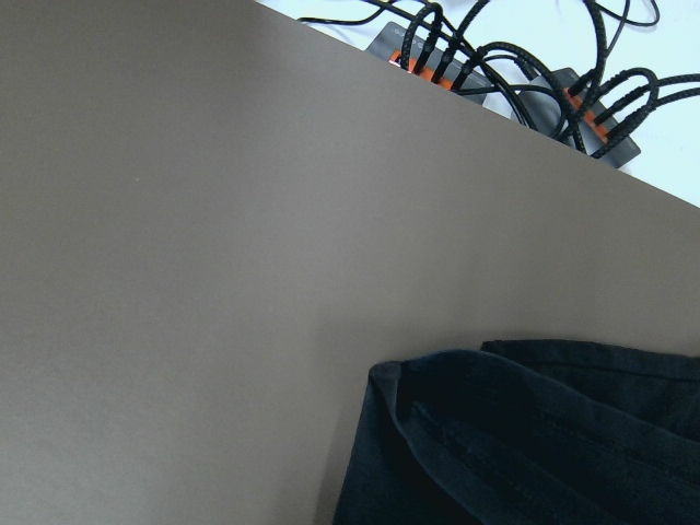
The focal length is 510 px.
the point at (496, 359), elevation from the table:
15 mm.
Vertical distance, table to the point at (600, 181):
0 mm.
